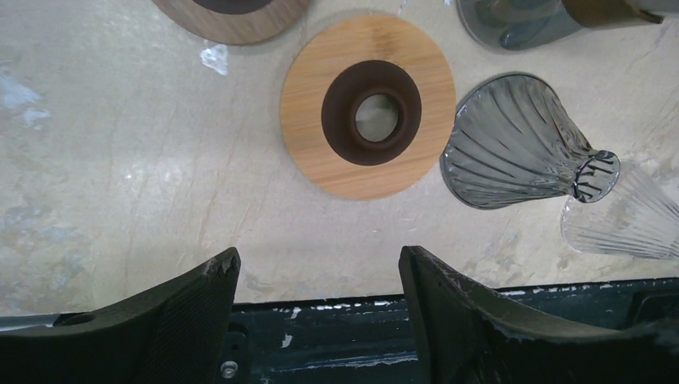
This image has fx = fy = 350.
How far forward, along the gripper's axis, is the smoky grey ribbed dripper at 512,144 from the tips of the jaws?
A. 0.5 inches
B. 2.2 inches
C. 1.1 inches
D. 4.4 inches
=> D
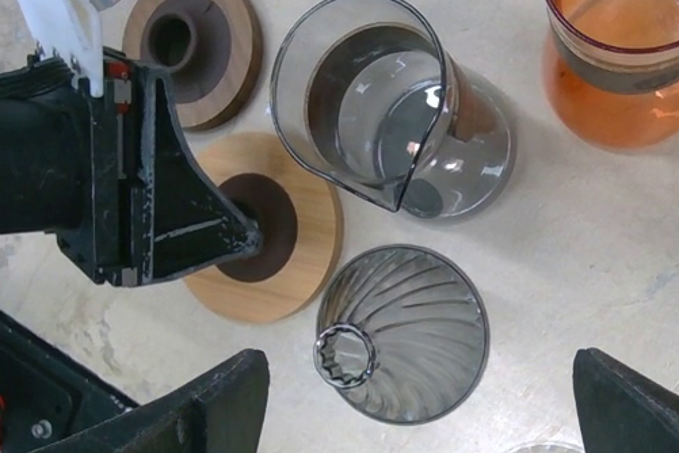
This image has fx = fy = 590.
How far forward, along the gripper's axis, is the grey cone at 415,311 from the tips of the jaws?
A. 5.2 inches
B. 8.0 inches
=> A
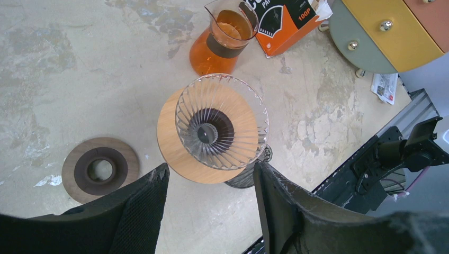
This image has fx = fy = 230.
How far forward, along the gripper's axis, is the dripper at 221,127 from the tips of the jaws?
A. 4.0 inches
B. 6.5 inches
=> A
